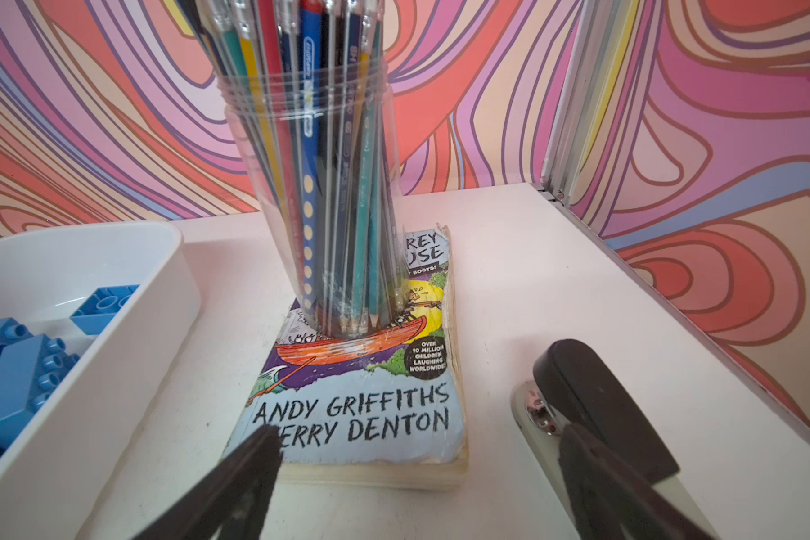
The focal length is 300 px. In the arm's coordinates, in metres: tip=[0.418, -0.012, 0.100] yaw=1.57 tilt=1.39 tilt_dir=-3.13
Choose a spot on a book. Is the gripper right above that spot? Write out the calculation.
Book: pixel (361, 402)
Spot straight below the gripper: (416, 533)
Offset right in the image ≈ -0.031 m
Offset up in the image ≈ 0.050 m
Image right, in the arm's axes = (cos(yaw), sin(yaw)) = (cos(1.57), sin(1.57)) = (0.001, 1.000)
Image up, in the arm's axes = (-sin(yaw), cos(yaw)) = (-1.000, 0.001)
Move = offset right · image right + offset up · image up = -0.031 · (0.001, 1.000) + 0.050 · (-1.000, 0.001) = (-0.050, -0.031) m
New position = tip + move = (0.418, -0.012) + (-0.050, -0.031) = (0.368, -0.043) m
Distance to move = √((-0.050)² + (-0.031)²) = 0.059 m
Lined up (within 0.02 m)? 0.059 ≥ 0.02, so no
